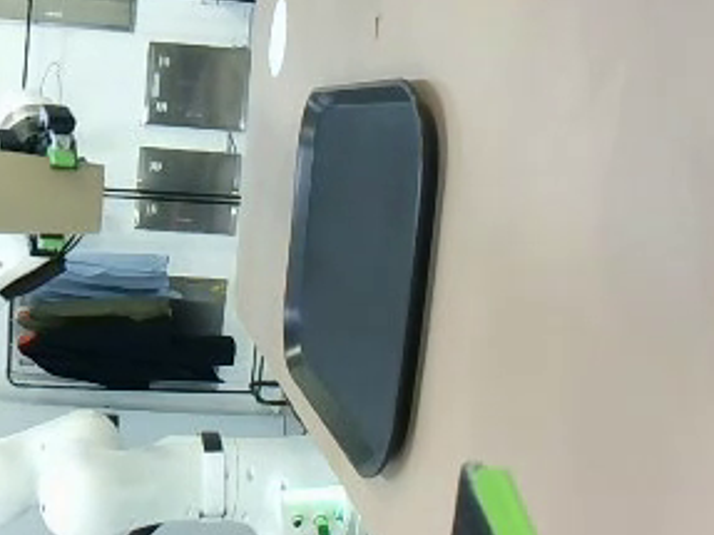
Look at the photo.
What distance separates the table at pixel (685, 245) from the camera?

Approximately 30.7cm

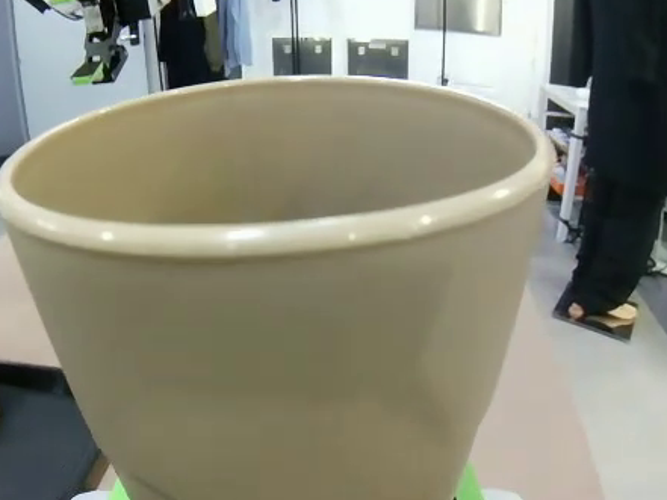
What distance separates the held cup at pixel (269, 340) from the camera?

Approximately 5.7cm

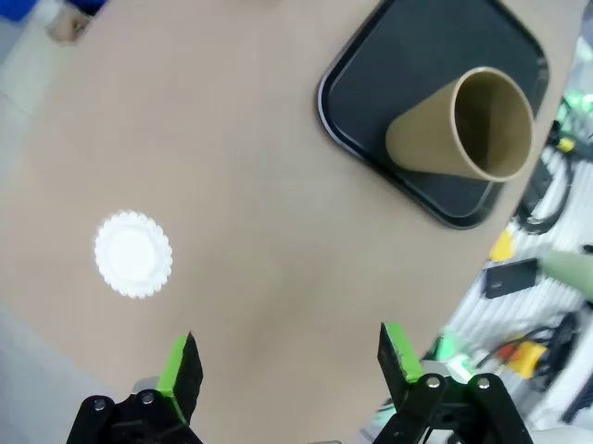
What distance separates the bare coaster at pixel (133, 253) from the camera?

Approximately 33.6cm

